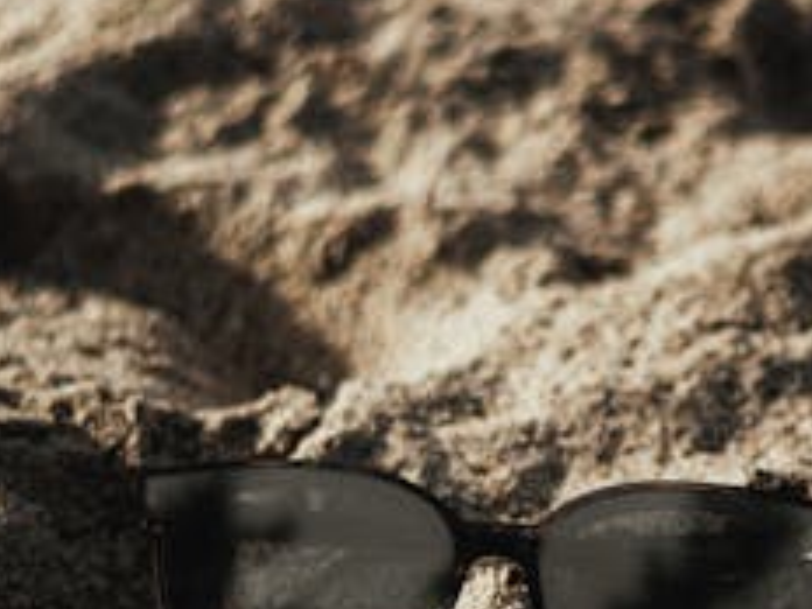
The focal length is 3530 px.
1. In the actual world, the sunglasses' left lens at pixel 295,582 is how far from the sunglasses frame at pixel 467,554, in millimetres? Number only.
36
